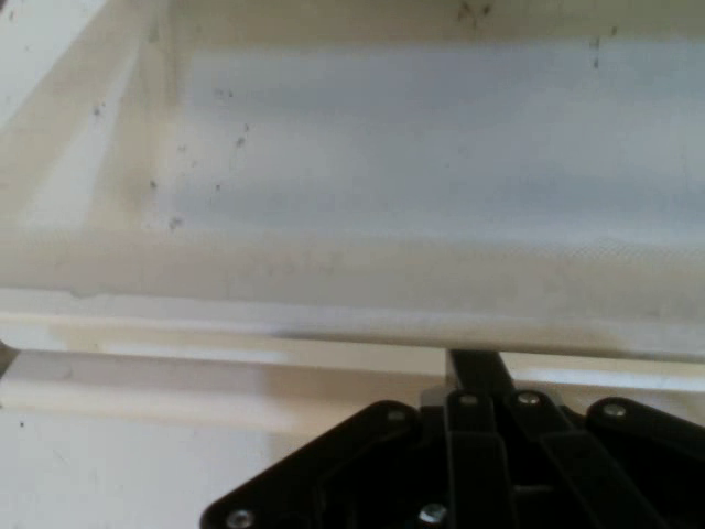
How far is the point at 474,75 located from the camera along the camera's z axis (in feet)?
1.224

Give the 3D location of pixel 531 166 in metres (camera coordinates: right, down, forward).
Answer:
(0.095, -0.052, 0.358)

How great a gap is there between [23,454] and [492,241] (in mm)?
286

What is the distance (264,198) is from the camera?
0.380 m

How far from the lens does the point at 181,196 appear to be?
38.9 centimetres

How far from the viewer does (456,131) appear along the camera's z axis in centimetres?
36.9

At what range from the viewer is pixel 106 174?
40.3 cm

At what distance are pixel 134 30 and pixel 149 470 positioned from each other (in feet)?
0.852

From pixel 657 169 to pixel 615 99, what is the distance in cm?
4.3

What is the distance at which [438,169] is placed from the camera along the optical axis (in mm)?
367

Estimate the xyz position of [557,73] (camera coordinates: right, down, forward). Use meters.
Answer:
(0.111, -0.104, 0.365)

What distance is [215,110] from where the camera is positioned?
39.5 centimetres

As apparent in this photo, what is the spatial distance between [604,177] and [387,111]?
122 mm

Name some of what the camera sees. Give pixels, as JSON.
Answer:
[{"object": "handle", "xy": [342, 354]}]

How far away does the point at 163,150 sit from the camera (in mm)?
398
